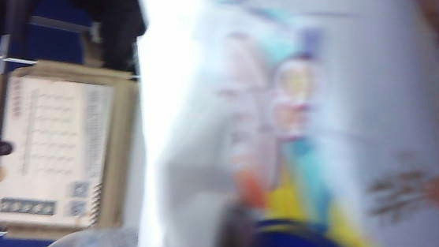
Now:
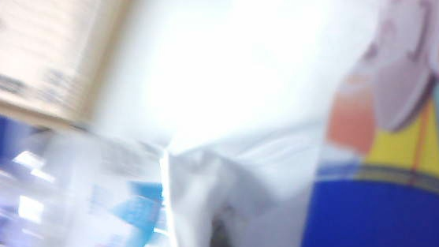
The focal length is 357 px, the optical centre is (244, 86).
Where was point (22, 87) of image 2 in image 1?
[56, 207]
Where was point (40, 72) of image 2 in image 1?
[68, 188]
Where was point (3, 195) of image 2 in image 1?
out of view
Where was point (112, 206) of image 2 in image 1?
out of view
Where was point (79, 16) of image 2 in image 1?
[92, 127]
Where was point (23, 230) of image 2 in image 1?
out of view
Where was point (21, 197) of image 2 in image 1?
out of view
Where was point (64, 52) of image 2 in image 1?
[85, 163]
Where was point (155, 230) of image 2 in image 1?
out of view
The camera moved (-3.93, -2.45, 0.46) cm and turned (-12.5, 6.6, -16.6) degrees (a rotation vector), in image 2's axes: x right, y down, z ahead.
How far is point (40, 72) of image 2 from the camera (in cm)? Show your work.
In image 1: (68, 188)
Lens distortion: small
With the camera's turn undone = (68, 188) rotated by (12.5, -6.6, 16.6) degrees = (7, 50)
Shift in x = 7 - 40 = -33 px
Pixels from centre = 7 - 244 = -237 px
Depth = (focal length × move right - pixels from centre × move ahead) / shift = (357 × (-3.93) - (-237) × 0.46) / (-33) = (-1403.01 - (-109.02)) / (-33) = -1293.99 / (-33) = 39.2 cm
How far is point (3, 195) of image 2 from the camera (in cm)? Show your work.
In image 1: out of view, so can't triangulate
Depth ≈ 21.4 cm
